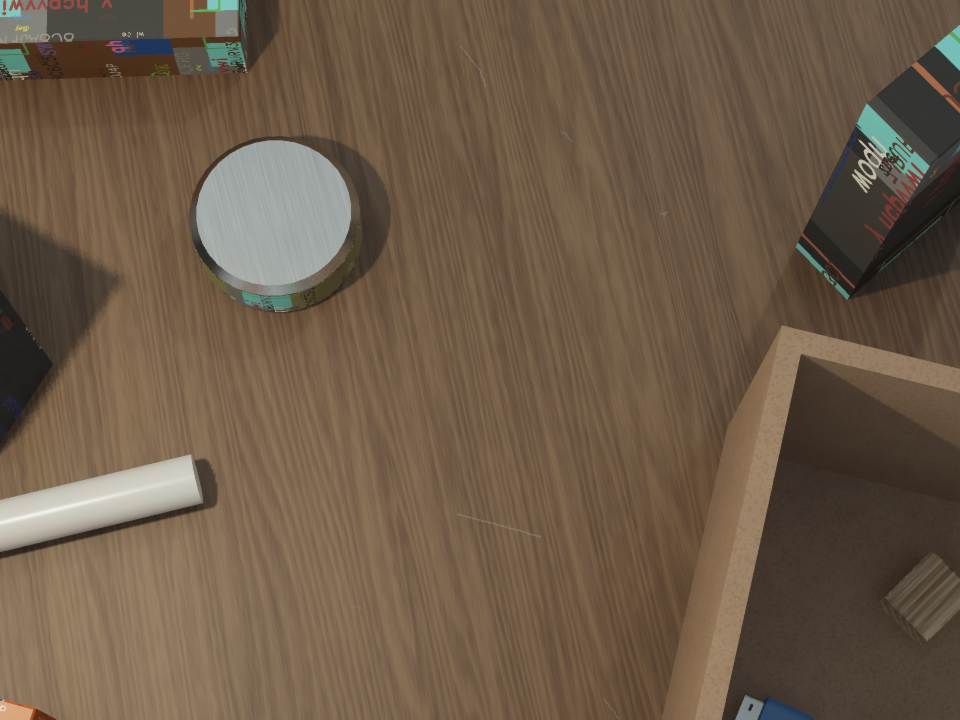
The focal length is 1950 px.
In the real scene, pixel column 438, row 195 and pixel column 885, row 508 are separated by 27.7 centimeters, point to point.
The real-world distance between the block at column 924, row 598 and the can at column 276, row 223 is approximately 36.4 centimeters.
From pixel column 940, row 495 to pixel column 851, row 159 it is 18.6 centimeters.
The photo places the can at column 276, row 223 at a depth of 96.7 centimeters.
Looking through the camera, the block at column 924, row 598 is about 93.1 centimeters away.
